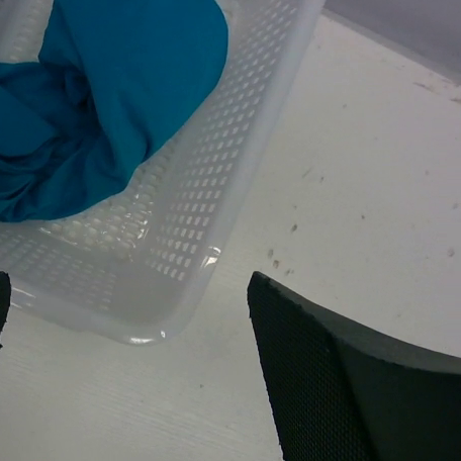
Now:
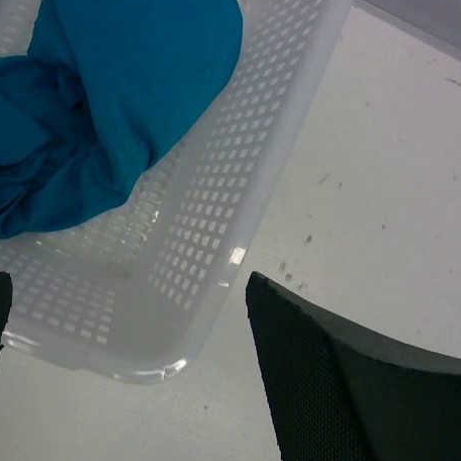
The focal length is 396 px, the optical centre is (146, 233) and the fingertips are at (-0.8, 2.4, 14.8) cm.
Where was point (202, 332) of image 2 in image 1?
[194, 301]
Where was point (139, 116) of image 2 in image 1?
[137, 111]
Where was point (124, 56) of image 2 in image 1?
[124, 57]
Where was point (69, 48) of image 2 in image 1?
[76, 50]
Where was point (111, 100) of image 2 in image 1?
[113, 96]
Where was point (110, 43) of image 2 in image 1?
[112, 46]
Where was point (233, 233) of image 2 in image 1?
[220, 211]
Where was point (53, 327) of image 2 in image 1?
[60, 294]
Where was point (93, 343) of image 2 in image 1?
[96, 309]
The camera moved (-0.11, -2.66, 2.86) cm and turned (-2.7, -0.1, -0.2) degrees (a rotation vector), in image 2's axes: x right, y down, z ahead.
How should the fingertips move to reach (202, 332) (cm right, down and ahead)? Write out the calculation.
In image 1: (194, 301)
Lens distortion: small
Without the rotation = (194, 301) rotated by (2.7, 0.1, 0.2) degrees = (194, 282)
Shift in y = 282 − 332 = -50 px
Pixels from centre = 282 − 233 = 49 px
Depth = (focal length × move down − pixels from centre × move ahead) / shift = (396 × (-2.66) − 49 × 2.86) / (-50) = (-1053.36 − 140.14) / (-50) = -1193.5 / (-50) = 23.9 cm
Right of the camera = (x − centre x) × depth / focal length = (202 − 146) × 23.9 / 396 = 3.4 cm
Down from the camera = (y − centre y) × depth / focal length = (332 − 233) × 23.9 / 396 = 6.0 cm
Offset = (right, down, depth) − fingertips = (3.4, 6.0, 23.9) − (-0.8, 2.4, 14.8) = (4.2, 3.6, 9.1) cm
Between the fingers? no
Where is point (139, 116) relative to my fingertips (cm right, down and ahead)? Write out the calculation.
In image 1: (137, 111)
Lens distortion: small
Without the rotation = (137, 111) rotated by (2.7, 0.1, 0.2) degrees = (138, 90)
Shift in y = 90 − 116 = -26 px
Pixels from centre = 90 − 233 = -143 px
Depth = (focal length × move down − pixels from centre × move ahead) / shift = (396 × (-2.66) − (-143) × 2.86) / (-26) = (-1053.36 − (-408.98)) / (-26) = -644.38 / (-26) = 24.8 cm
Right of the camera = (x − centre x) × depth / focal length = (139 − 146) × 24.8 / 396 = -0.4 cm
Down from the camera = (y − centre y) × depth / focal length = (116 − 233) × 24.8 / 396 = -7.3 cm
Offset = (right, down, depth) − fingertips = (-0.4, -7.3, 24.8) − (-0.8, 2.4, 14.8) = (0.4, -9.7, 10.0) cm
Between the fingers? no
